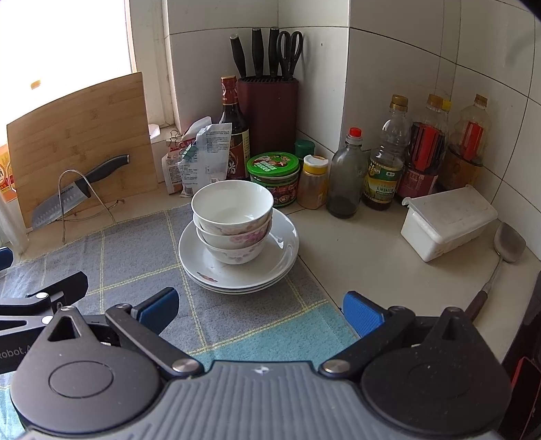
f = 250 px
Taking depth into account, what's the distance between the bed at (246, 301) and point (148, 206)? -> Bed not visible
Locate the mat with one point. -> (140, 258)
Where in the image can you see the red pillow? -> No red pillow visible
